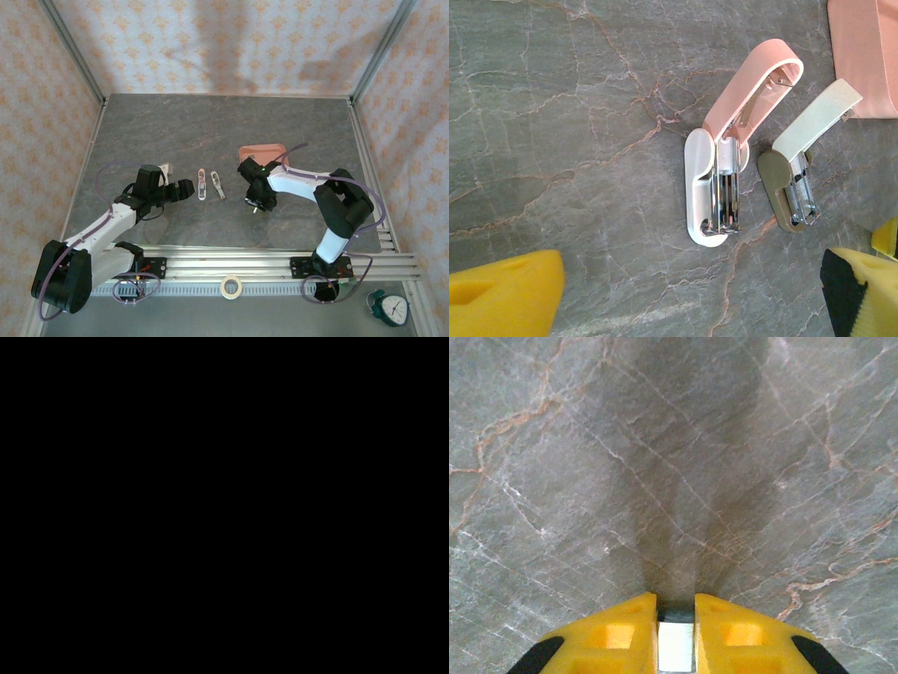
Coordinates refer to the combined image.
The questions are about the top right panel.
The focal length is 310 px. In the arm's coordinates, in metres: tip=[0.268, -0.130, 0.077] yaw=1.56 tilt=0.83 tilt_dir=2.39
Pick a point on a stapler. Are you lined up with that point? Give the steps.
Stapler: pixel (711, 189)
Where the gripper would land if it went straight down: (610, 237)
Offset right in the picture ≈ 0.051 m
Offset up in the picture ≈ 0.023 m
Picture right, in the arm's axes = (cos(yaw), sin(yaw)) = (cos(1.56), sin(1.56)) = (0.011, 1.000)
Picture up, in the arm's axes = (-sin(yaw), cos(yaw)) = (-1.000, 0.011)
Move = offset right × picture right + offset up × picture up = 0.051 × (0.011, 1.000) + 0.023 × (-1.000, 0.011) = (-0.022, 0.051) m
Target = tip + move = (0.268, -0.130) + (-0.022, 0.051) = (0.246, -0.079) m
Length of the move = √((-0.022)² + 0.051²) = 0.056 m
Lined up (within 0.02 m)? 0.056 ≥ 0.02, so no
